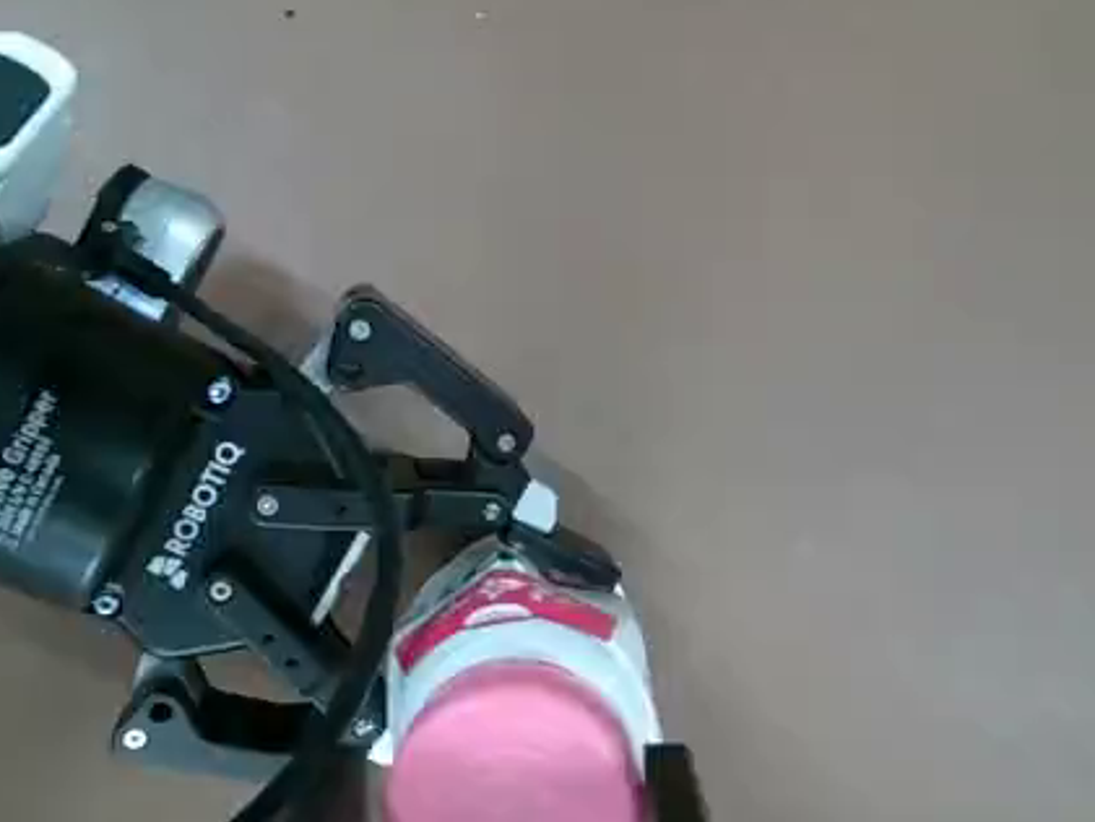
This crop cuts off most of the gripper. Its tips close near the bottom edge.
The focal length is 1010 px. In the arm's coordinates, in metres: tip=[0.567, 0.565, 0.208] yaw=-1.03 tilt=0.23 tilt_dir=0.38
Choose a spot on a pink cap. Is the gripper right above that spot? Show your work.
Pink cap: at (513, 812)
Spot straight below the gripper: (507, 783)
Error right in the picture ~ 0.001 m
Error up in the picture ~ -0.004 m
Picture right, in the arm's axes = (cos(yaw), sin(yaw)) = (cos(-1.03), sin(-1.03)) = (0.515, -0.857)
Picture up, in the arm's axes = (-sin(yaw), cos(yaw)) = (0.857, 0.515)
Move = error right * picture right + error up * picture up = 0.001 * (0.515, -0.857) + (-0.004) * (0.857, 0.515) = (-0.003, -0.003) m
Target = tip + move = (0.567, 0.565) + (-0.003, -0.003) = (0.564, 0.562) m
Distance to move = sqrt((-0.003)**2 + (-0.003)**2) = 0.004 m
Lined up (within 0.02 m)? 0.004 < 0.02, so yes
